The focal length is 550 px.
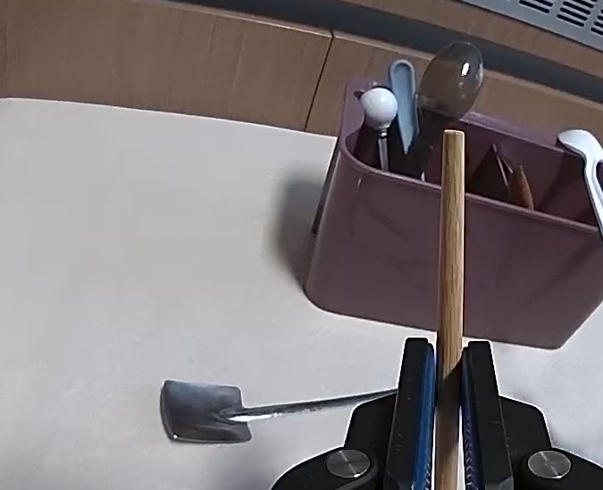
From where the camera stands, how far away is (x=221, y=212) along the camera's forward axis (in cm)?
35.8

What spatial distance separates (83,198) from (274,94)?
172 millimetres

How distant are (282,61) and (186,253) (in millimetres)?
171

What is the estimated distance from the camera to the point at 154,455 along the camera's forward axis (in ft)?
0.764

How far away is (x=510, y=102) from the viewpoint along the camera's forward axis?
437mm

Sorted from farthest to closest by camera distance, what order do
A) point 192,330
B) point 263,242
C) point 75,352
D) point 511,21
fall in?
point 511,21
point 263,242
point 192,330
point 75,352

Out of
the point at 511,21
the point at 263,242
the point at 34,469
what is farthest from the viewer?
the point at 511,21

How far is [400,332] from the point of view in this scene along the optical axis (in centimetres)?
31.7

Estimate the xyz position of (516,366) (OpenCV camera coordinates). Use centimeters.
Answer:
(12.9, 7.7, 31.3)

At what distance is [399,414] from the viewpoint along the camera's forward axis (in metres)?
0.087

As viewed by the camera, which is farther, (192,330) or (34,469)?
(192,330)

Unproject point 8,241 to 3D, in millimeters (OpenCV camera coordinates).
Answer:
(-178, 1, 297)

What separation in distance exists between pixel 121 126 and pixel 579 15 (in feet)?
1.228

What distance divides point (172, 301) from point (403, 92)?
0.173 m

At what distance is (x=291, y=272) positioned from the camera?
33.4 centimetres

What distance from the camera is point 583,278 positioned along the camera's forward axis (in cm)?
28.0

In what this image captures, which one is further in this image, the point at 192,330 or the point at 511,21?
the point at 511,21

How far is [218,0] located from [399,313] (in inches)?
10.17

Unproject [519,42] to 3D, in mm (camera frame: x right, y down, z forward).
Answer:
(171, -165, 396)

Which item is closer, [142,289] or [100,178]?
[142,289]

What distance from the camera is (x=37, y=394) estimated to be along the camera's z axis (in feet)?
0.780

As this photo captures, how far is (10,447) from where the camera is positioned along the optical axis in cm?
21.5

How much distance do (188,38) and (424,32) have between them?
183mm
